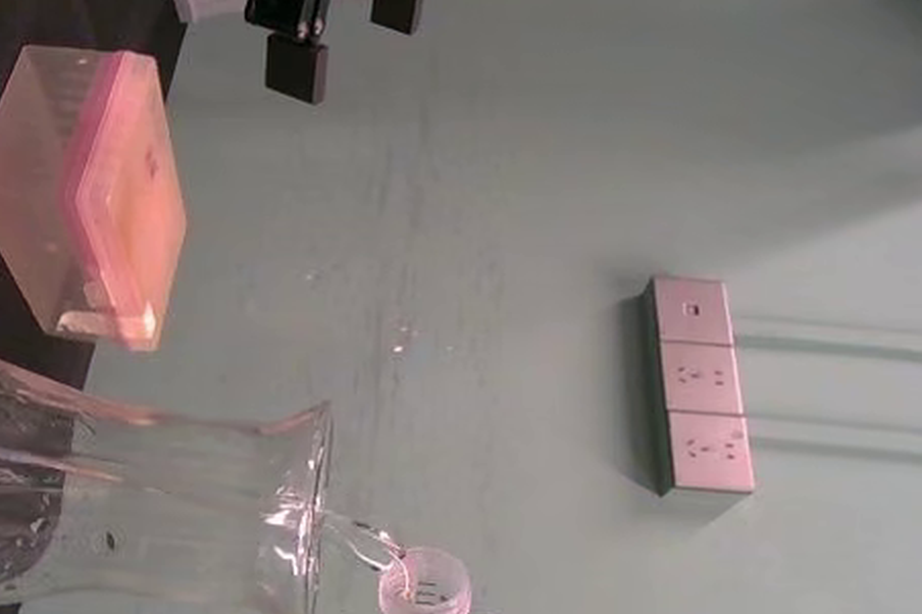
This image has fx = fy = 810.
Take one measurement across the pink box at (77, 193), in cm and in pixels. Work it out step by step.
Real size: about 12.9 cm
Edge pixels: (52, 334), (102, 55)
Apparent size = sqrt((102 - 52)^2 + (334 - 55)^2) = 283 px
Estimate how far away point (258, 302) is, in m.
0.897
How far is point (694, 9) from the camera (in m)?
1.190
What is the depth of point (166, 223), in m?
0.386
